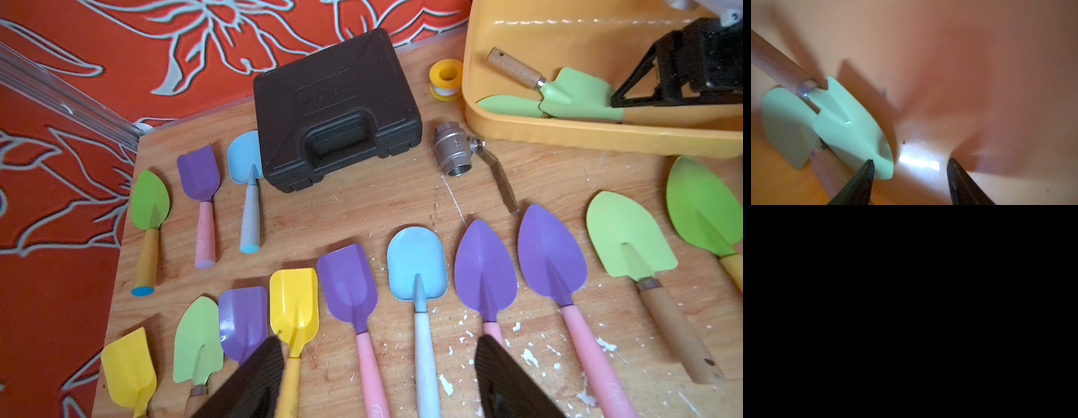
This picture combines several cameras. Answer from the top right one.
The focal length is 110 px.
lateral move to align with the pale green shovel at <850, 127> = 6.1 cm to the left
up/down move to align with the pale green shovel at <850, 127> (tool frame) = 1.4 cm up
